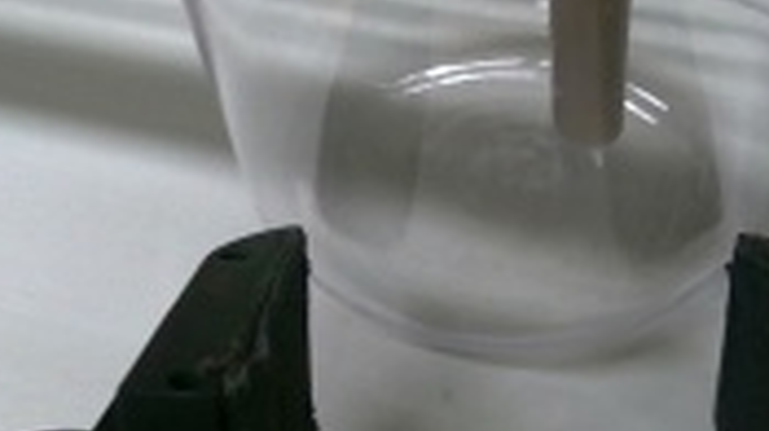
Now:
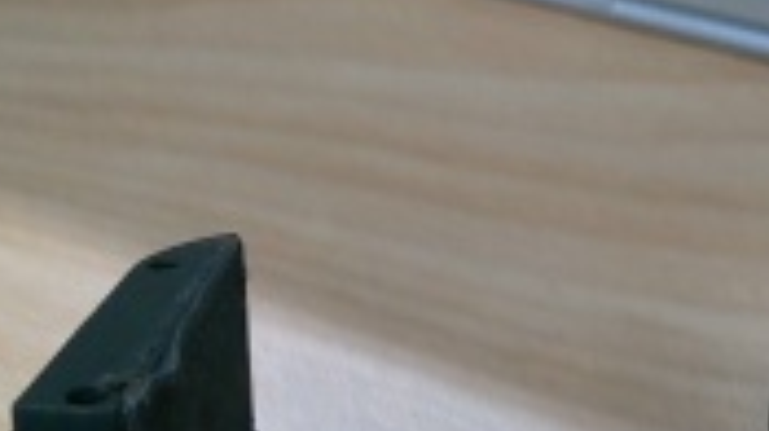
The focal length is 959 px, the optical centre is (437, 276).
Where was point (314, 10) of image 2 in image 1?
out of view
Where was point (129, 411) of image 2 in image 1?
on the gripper
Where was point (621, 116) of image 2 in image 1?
out of view
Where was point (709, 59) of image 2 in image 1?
out of view
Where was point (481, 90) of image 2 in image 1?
out of view
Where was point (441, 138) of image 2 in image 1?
out of view
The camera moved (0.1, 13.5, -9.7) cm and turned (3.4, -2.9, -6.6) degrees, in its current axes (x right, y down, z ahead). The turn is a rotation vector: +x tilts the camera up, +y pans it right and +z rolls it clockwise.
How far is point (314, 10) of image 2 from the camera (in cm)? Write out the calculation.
In image 1: out of view, so can't triangulate
Depth by eye: about 19.7 cm
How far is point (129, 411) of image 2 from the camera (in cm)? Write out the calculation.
In image 1: it moves with the camera, so can't triangulate
Depth by eye: about 6.7 cm
